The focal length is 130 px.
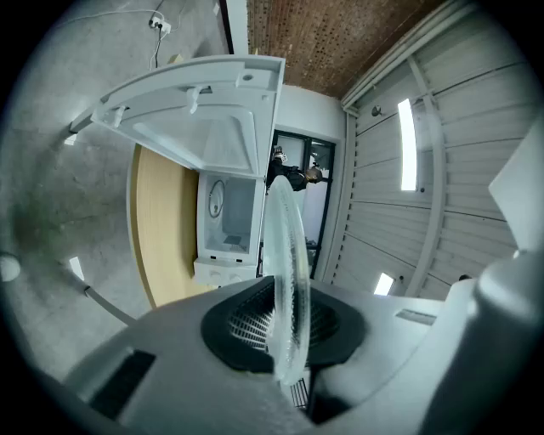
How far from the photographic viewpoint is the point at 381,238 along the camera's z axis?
182.7cm

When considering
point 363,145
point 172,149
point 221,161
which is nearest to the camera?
point 172,149

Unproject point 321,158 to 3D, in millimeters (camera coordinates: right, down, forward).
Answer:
(1191, -1448, 2980)

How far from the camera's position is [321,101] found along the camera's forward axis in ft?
8.21

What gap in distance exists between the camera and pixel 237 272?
0.45 m

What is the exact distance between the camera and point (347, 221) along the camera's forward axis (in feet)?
9.32

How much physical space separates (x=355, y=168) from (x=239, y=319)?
3.44 m

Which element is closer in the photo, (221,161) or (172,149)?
(172,149)

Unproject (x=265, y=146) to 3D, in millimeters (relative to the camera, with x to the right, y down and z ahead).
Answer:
(-14, -108, 186)

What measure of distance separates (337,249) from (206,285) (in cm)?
303.6

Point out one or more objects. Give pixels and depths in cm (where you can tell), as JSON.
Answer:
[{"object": "open microwave", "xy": [228, 220], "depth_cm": 71.8}, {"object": "plate", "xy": [285, 255]}]

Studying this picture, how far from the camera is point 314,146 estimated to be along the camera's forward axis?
2.92m

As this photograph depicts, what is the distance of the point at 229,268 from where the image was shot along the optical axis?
445 mm

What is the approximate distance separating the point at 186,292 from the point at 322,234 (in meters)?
3.30

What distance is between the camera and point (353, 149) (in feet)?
8.61

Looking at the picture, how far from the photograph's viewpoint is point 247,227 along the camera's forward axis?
73.3 cm

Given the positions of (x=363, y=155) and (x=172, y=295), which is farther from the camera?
(x=363, y=155)

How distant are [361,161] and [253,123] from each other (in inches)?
127.58
